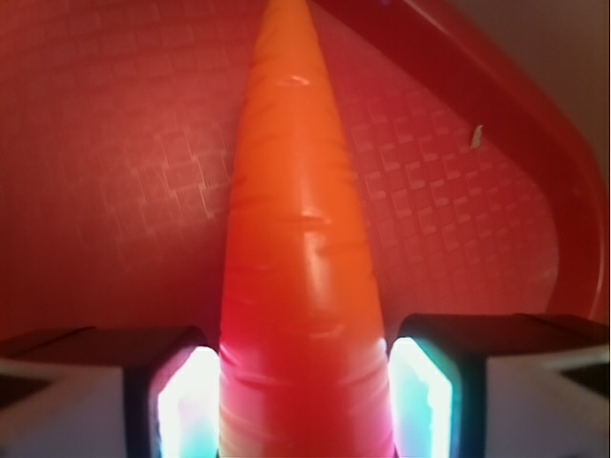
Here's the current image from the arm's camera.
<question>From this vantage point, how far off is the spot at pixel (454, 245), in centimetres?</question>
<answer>12.8 centimetres.</answer>
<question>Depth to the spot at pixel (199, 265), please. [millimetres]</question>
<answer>108 millimetres.</answer>
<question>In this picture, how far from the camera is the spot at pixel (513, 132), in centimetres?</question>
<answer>12.6 centimetres.</answer>
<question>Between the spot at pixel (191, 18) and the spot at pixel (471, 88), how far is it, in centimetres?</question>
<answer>10.9 centimetres.</answer>
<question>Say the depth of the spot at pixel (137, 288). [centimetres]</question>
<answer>10.3 centimetres.</answer>
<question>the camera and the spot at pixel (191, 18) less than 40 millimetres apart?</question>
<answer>No.</answer>
